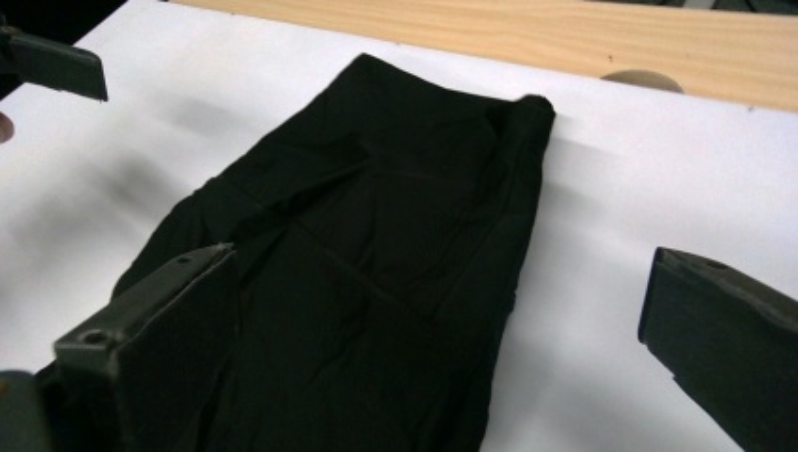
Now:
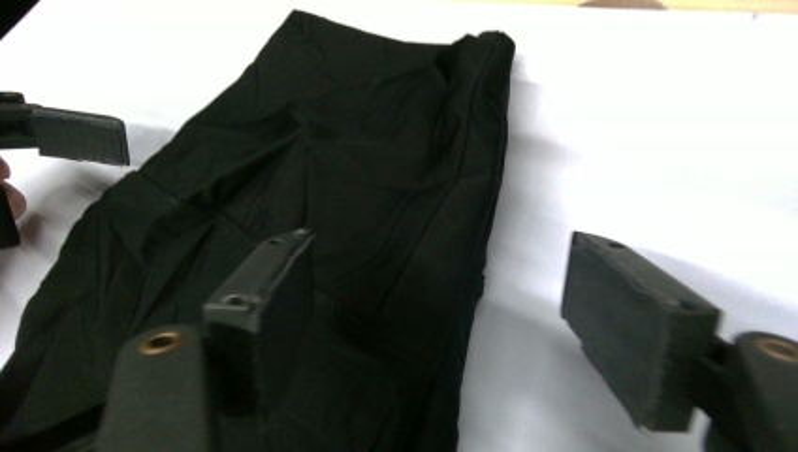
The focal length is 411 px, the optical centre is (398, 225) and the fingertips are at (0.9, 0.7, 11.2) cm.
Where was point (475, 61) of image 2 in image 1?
[523, 123]
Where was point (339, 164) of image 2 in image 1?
[403, 191]
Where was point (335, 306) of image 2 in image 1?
[400, 305]
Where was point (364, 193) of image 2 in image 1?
[423, 217]
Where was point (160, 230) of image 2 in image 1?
[243, 229]
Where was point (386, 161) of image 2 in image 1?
[442, 193]
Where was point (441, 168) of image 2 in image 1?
[488, 205]
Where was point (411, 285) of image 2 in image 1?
[461, 294]
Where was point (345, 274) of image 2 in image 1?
[405, 280]
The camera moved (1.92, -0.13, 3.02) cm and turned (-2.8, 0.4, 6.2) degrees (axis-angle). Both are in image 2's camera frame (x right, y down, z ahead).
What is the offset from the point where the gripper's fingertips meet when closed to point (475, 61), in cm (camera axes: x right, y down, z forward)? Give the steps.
Match in image 1: (523, 123)
Lens distortion: small
Without the rotation = (523, 123) rotated by (2.8, -0.4, -6.2) degrees = (509, 89)
Shift in x = 509 - 475 = 34 px
Pixels from centre = 509 - 398 = 111 px
Depth = (focal length × move right - pixels from centre × move ahead) / shift = (411 × 1.92 - 111 × 3.02) / 34 = (789.12 - 335.22) / 34 = 453.9 / 34 = 13.3 cm
Right of the camera = (x - centre x) × depth / focal length = (475 - 398) × 13.3 / 411 = 2.5 cm
Down from the camera = (y - centre y) × depth / focal length = (61 - 225) × 13.3 / 411 = -5.3 cm
From the fingertips = (right, down, depth) - fingertips = (2.5, -5.3, 13.3) - (0.9, 0.7, 11.2) = (1.6, -6.0, 2.1) cm
If I closed now, would that point be between the fingertips? no
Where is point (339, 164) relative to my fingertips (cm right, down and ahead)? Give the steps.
Match in image 1: (403, 191)
Lens distortion: small
Without the rotation = (403, 191) rotated by (2.8, -0.4, -6.2) degrees = (395, 171)
Shift in x = 395 - 339 = 56 px
Pixels from centre = 395 - 398 = -3 px
Depth = (focal length × move right - pixels from centre × move ahead) / shift = (411 × 1.92 - (-3) × 3.02) / 56 = (789.12 - (-9.06)) / 56 = 798.18 / 56 = 14.3 cm
Right of the camera = (x - centre x) × depth / focal length = (339 - 398) × 14.3 / 411 = -2.1 cm
Down from the camera = (y - centre y) × depth / focal length = (164 - 225) × 14.3 / 411 = -2.1 cm
From the fingertips = (right, down, depth) - fingertips = (-2.1, -2.1, 14.3) - (0.9, 0.7, 11.2) = (-3.0, -2.8, 3.1) cm
If I closed now, would that point be between the fingertips? no
